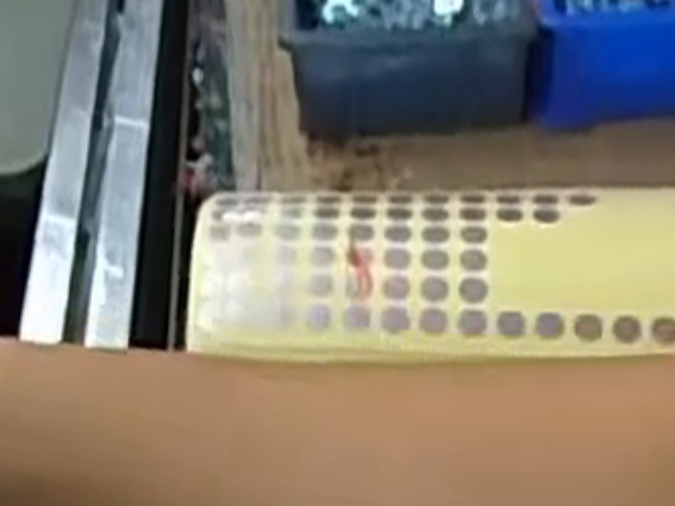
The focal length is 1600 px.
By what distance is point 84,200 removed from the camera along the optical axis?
0.628 m

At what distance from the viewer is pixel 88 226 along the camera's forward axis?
626mm

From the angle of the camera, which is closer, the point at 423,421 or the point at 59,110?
the point at 423,421

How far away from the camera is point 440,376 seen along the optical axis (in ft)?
1.172

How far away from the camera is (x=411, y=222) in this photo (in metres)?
0.566

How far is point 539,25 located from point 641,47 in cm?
4.6

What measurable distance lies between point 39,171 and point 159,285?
92mm

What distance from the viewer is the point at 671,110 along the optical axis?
61.7 centimetres

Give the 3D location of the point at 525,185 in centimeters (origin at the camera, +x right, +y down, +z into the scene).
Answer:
(6.9, -2.5, 58.6)

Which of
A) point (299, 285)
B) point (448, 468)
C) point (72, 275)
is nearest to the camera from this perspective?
point (448, 468)

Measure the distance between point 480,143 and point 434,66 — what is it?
1.50 inches

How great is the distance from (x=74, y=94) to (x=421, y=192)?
0.545 feet

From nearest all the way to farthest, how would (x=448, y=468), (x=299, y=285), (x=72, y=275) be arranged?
(x=448, y=468) < (x=299, y=285) < (x=72, y=275)

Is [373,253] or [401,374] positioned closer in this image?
[401,374]

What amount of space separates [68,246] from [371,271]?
13.4cm

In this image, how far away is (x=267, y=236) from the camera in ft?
1.850

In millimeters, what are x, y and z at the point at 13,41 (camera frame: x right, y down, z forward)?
(-154, -101, 769)

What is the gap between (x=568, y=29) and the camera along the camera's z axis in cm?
57.7

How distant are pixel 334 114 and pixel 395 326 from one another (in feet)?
0.340

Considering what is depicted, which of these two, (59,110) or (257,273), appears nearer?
(257,273)

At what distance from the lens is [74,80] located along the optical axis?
26.43 inches

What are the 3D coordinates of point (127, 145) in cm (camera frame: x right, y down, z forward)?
(-8.4, -4.3, 64.4)

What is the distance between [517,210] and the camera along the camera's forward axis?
0.581 meters
